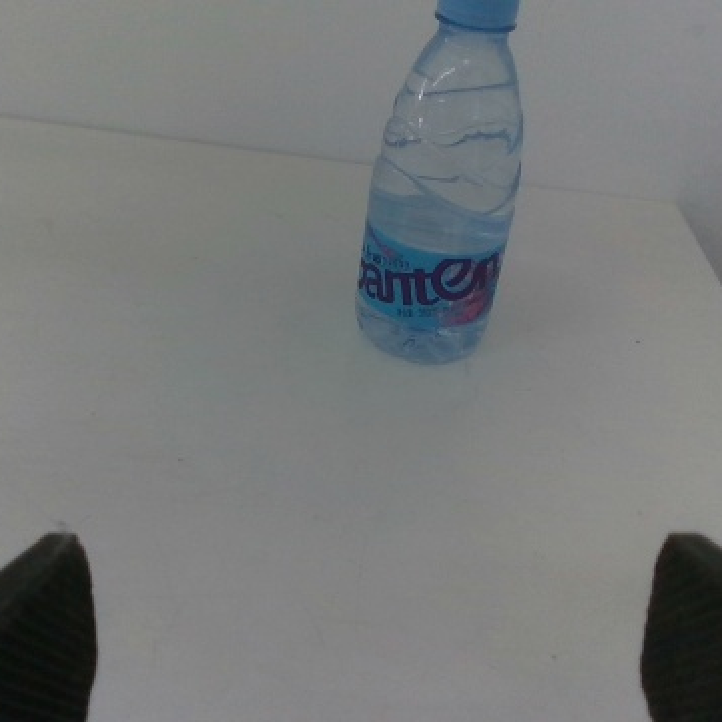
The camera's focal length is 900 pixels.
How far in front of the tool tip does the bottle at (446, 173) sit along the approach axis, ignoring sideways offset (m)? Answer: 0.288m
Relative to the gripper's current aim, how far over and up or down is the bottle at (446, 173) (m)? Answer: 0.046m right, 0.016m up
